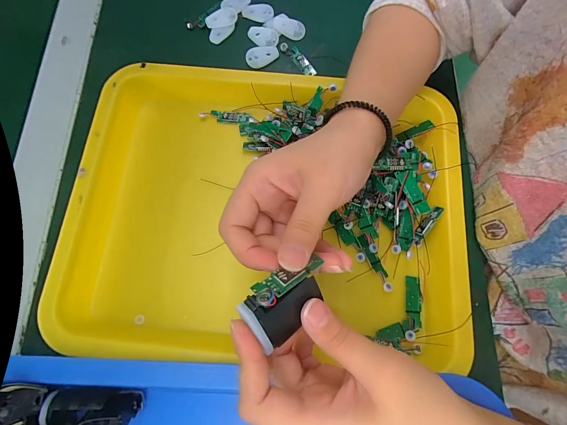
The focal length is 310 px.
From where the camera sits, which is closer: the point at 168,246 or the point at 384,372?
the point at 384,372

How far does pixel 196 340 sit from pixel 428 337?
182 mm

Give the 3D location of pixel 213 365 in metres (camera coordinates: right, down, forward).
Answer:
(-0.050, 0.110, 0.221)

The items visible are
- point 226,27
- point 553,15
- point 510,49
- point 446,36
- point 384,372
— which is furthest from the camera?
point 226,27

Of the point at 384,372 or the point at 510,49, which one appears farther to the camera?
the point at 510,49

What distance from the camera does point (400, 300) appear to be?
0.871ft

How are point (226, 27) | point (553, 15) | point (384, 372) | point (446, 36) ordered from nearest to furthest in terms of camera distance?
point (384, 372) → point (553, 15) → point (446, 36) → point (226, 27)

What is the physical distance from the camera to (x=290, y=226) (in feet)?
0.545

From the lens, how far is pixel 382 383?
144 millimetres

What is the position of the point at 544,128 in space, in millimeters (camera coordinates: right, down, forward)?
(172, -55, 204)

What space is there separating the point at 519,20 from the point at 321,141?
0.162 meters

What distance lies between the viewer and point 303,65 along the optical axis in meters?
0.338

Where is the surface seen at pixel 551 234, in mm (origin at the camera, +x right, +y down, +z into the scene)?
(187, 15, 216)

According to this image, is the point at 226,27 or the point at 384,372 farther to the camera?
the point at 226,27

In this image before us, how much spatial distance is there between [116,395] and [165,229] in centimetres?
13.7

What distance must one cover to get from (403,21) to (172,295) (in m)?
0.303

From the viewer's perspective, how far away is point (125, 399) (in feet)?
0.754

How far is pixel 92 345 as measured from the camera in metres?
0.233

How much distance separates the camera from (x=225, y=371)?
0.220 meters

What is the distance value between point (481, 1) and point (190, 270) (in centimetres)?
31.4

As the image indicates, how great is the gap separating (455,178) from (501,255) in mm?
74

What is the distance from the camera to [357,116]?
196mm

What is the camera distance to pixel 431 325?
0.244m
